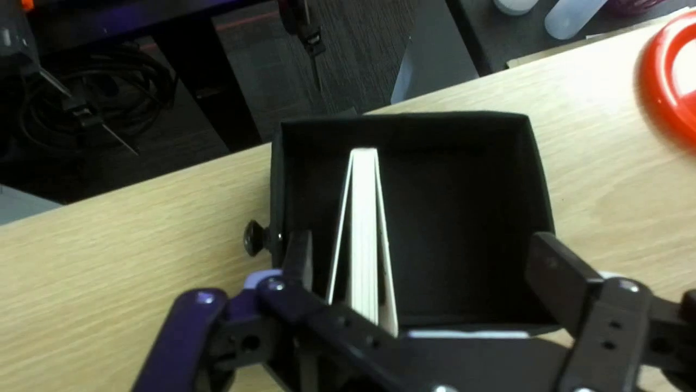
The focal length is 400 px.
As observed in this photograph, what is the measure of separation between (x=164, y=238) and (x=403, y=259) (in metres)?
0.172

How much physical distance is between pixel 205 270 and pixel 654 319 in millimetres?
254

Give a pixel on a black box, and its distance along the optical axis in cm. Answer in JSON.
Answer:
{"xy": [462, 212], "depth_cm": 29.4}

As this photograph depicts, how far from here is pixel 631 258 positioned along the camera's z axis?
29.5cm

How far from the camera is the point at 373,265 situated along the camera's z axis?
0.187 meters

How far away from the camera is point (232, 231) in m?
0.290

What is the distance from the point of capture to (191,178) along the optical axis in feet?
0.978

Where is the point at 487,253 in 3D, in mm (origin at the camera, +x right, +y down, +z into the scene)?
(100, 40, 286)

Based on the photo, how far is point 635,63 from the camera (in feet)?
1.091

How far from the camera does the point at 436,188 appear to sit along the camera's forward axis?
297mm

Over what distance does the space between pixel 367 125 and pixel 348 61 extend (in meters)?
0.978

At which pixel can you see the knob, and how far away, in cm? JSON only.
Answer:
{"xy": [254, 238], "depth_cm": 24.9}

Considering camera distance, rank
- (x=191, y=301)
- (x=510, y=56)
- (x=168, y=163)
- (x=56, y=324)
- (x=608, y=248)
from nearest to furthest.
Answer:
1. (x=191, y=301)
2. (x=56, y=324)
3. (x=608, y=248)
4. (x=510, y=56)
5. (x=168, y=163)

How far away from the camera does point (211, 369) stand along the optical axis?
0.090m

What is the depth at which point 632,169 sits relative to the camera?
0.311m

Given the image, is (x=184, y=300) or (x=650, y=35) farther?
(x=650, y=35)

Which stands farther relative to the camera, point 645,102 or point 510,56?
point 510,56

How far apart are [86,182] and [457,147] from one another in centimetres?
108.7

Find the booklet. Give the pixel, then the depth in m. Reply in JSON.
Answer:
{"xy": [364, 231], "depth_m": 0.191}

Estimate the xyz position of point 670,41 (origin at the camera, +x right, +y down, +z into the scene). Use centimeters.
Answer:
(26.2, -12.7, 32.5)
